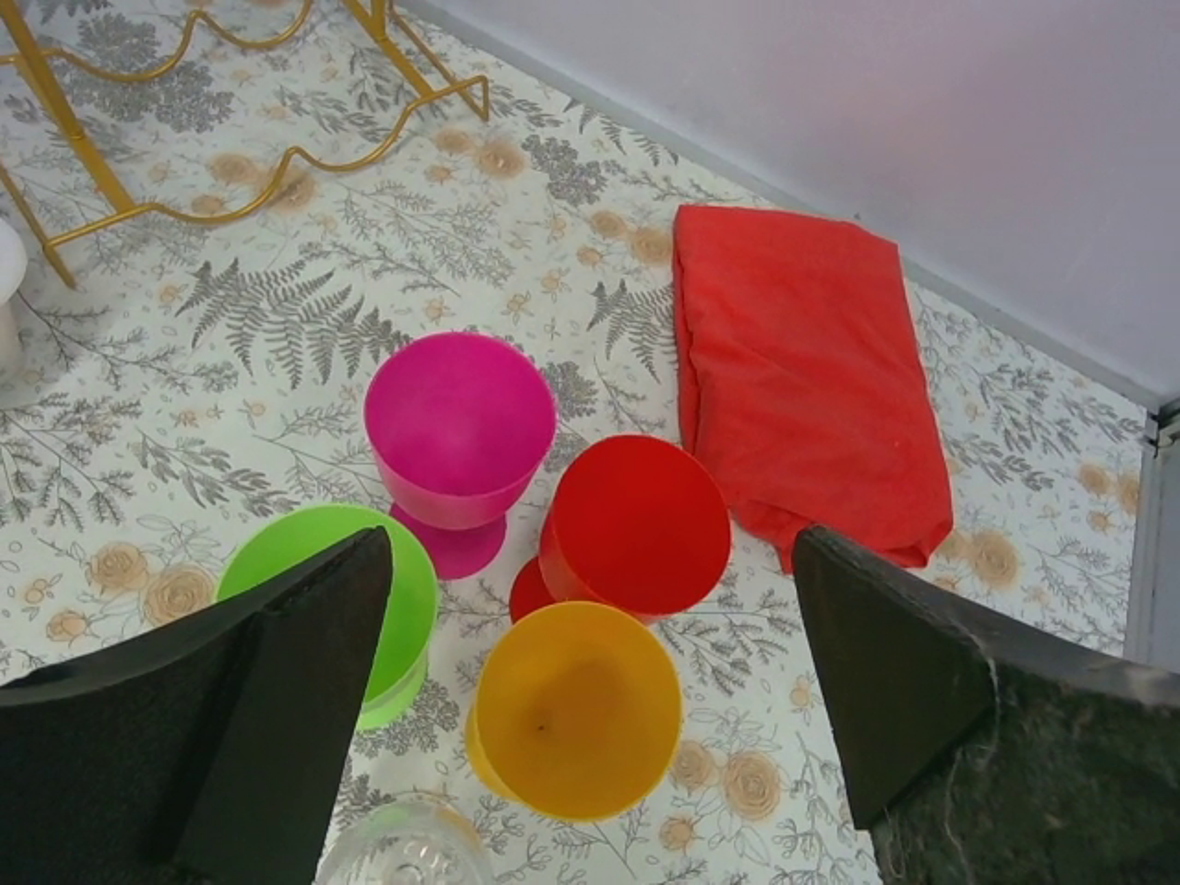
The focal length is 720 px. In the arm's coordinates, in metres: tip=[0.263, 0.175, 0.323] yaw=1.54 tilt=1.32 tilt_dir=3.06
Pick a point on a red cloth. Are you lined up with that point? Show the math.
Red cloth: pixel (802, 369)
Going straight down, the gripper lands at: (511, 667)
Error right in the picture: about 0.215 m
Error up in the picture: about 0.238 m
Picture right, in the arm's axes = (cos(yaw), sin(yaw)) = (cos(1.54), sin(1.54)) = (0.031, 1.000)
Picture up, in the arm's axes = (-sin(yaw), cos(yaw)) = (-1.000, 0.031)
Move = error right * picture right + error up * picture up = 0.215 * (0.031, 1.000) + 0.238 * (-1.000, 0.031) = (-0.231, 0.222) m
New position = tip + move = (0.263, 0.175) + (-0.231, 0.222) = (0.032, 0.397) m
Length of the move = sqrt((-0.231)^2 + 0.222^2) = 0.320 m
Lined up (within 0.02 m)? 0.320 >= 0.02, so no
